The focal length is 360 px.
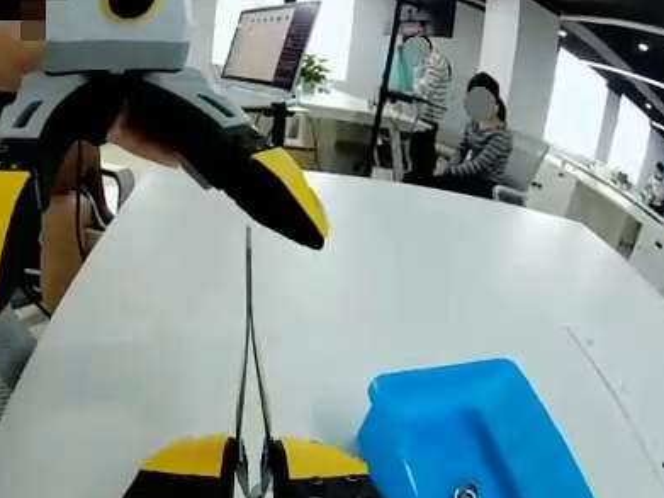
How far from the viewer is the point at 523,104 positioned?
355.9 centimetres

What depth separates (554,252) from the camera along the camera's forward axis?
0.620 meters

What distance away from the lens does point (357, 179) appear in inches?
27.92

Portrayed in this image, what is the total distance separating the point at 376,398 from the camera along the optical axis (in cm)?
18.3

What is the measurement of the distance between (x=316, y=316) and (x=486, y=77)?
2111mm

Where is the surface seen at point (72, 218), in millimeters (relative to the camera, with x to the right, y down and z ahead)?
(-548, -77, 621)

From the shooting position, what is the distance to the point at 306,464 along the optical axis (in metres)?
0.086

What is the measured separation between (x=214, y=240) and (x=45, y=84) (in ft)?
0.948

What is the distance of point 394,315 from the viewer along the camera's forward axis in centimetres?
33.8

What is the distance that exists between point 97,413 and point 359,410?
0.177 metres

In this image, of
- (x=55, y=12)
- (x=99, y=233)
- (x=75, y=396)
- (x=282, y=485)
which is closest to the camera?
(x=282, y=485)

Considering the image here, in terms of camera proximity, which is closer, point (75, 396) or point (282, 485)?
point (282, 485)

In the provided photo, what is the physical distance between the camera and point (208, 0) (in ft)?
10.929

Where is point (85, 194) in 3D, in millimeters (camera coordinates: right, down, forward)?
(-580, -144, 707)

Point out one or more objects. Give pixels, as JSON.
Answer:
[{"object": "tweezers", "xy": [247, 354]}]

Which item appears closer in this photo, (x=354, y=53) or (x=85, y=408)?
(x=85, y=408)

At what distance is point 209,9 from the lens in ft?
11.103

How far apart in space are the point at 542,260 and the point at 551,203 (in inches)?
108.24
